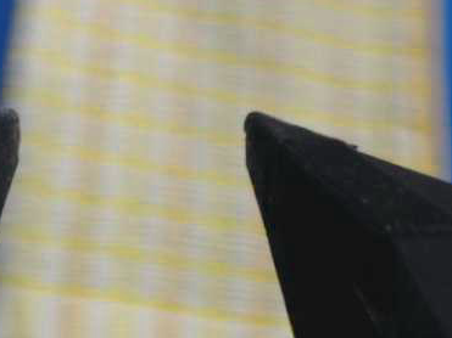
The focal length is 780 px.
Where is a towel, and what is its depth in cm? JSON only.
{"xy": [223, 58], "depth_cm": 24.6}
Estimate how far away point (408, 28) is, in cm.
26.1
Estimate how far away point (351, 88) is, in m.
0.252
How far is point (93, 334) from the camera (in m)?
0.218
